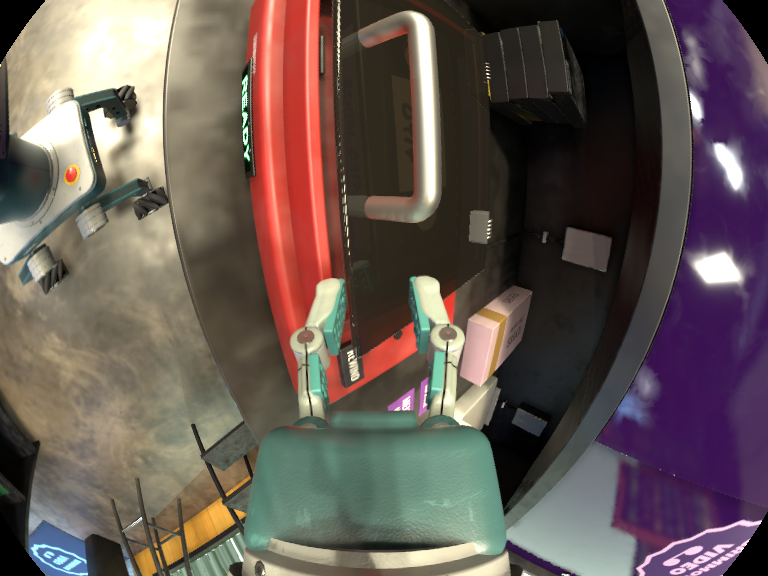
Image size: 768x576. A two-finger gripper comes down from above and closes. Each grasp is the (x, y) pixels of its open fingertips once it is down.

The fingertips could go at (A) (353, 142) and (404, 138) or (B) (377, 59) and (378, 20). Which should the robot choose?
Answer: A

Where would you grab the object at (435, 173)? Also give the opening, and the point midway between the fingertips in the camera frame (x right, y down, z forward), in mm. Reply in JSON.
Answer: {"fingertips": [[352, 110], [404, 120]], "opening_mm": 30, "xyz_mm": [-1, -68, 90]}

